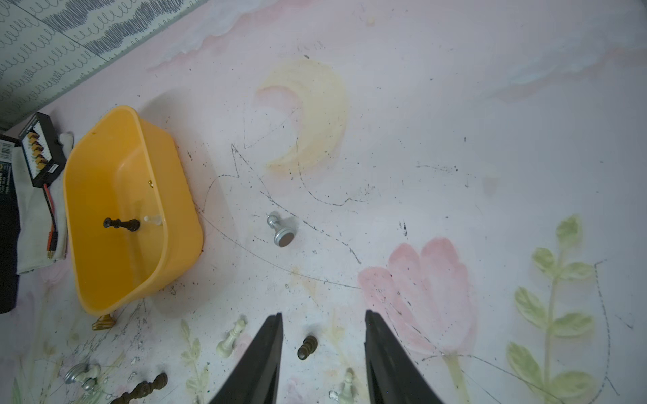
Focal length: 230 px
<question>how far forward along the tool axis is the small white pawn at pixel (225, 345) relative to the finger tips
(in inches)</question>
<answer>4.1 inches</answer>
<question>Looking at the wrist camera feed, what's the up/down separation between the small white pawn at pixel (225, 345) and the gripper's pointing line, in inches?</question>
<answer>7.0 inches down</answer>
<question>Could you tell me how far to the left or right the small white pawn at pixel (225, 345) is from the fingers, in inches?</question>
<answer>4.4 inches left</answer>
